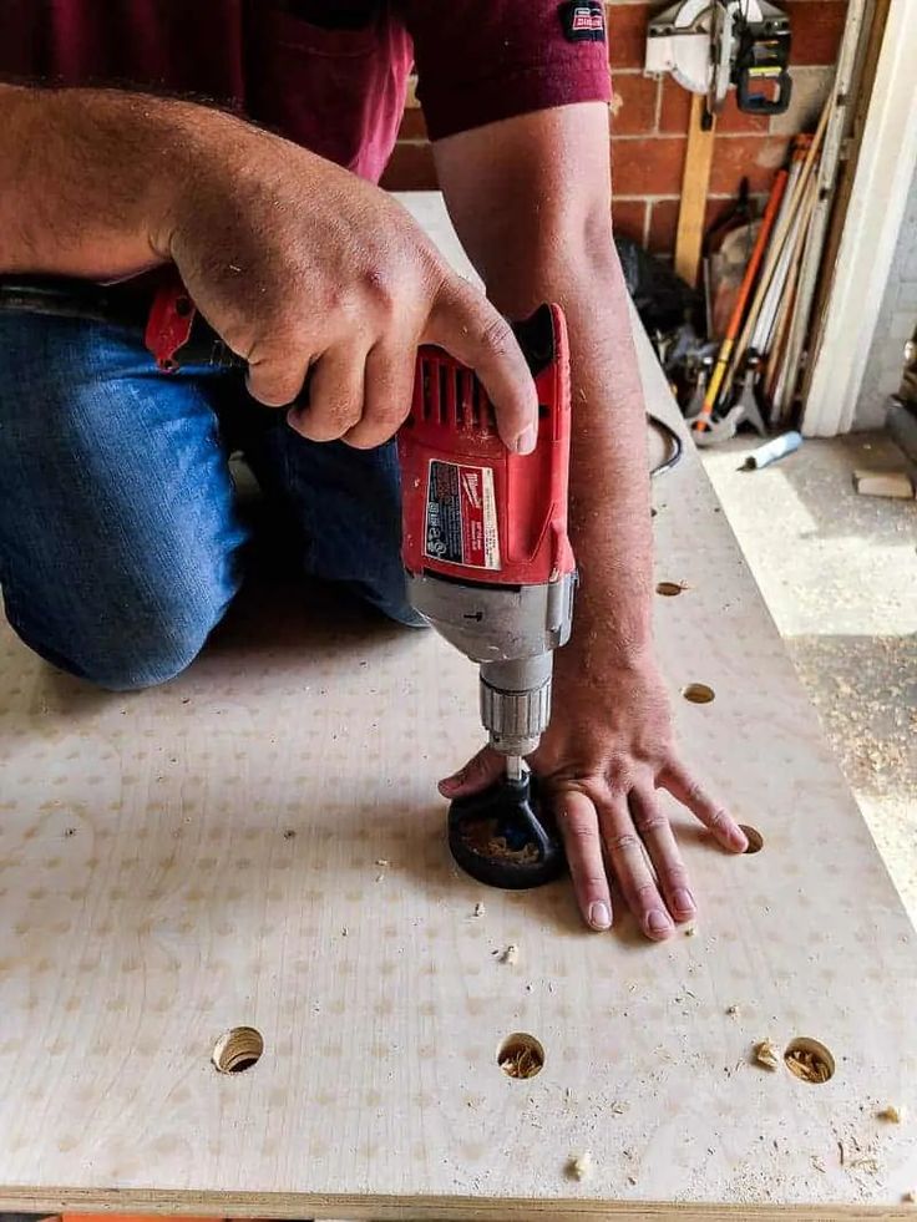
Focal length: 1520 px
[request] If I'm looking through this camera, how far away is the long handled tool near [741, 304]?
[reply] roughly 3.62 metres
